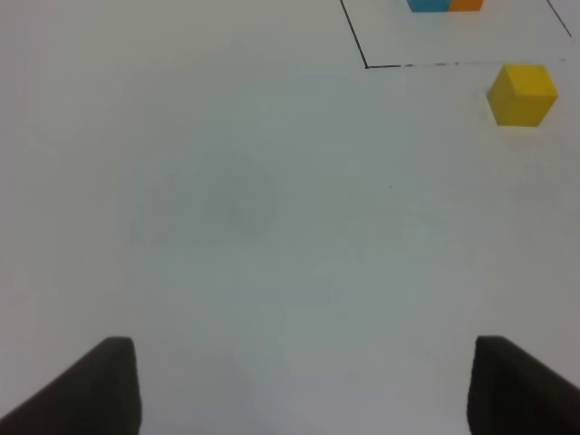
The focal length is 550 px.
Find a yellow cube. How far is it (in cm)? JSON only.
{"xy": [522, 94], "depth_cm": 47.6}
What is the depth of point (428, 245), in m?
0.414
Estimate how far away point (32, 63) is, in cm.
47.2
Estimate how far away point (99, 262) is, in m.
0.371
